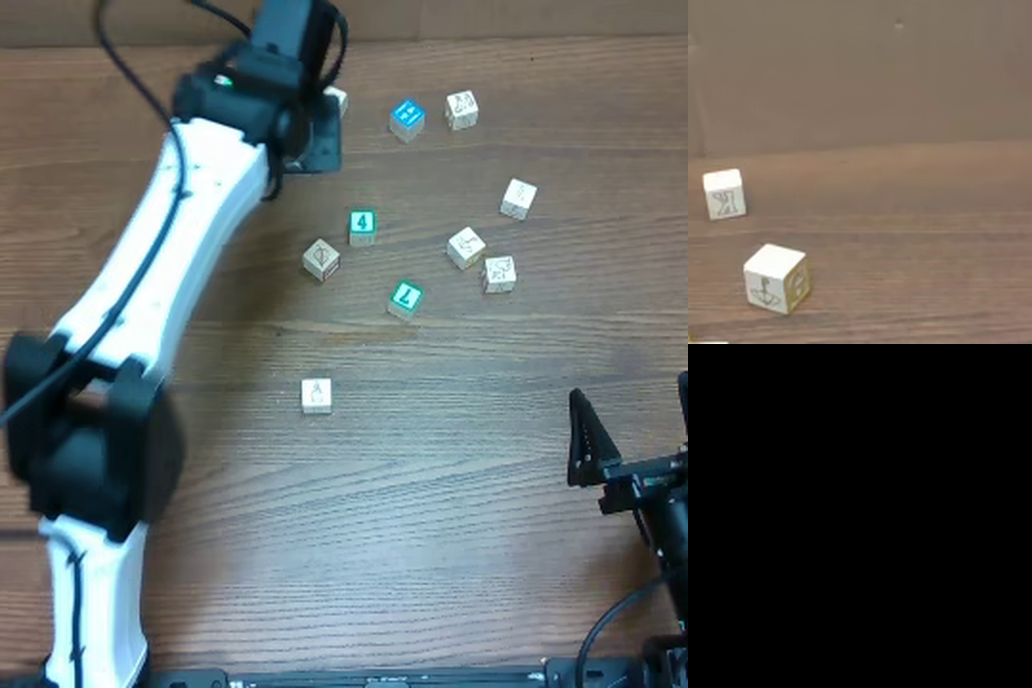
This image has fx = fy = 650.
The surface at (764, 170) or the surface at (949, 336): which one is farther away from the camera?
The surface at (764, 170).
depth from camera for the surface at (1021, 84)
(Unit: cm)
61.5 centimetres.
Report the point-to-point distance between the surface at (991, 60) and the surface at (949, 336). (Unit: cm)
29.7 centimetres.
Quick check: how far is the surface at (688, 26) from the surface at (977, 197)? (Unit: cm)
29.8 centimetres.
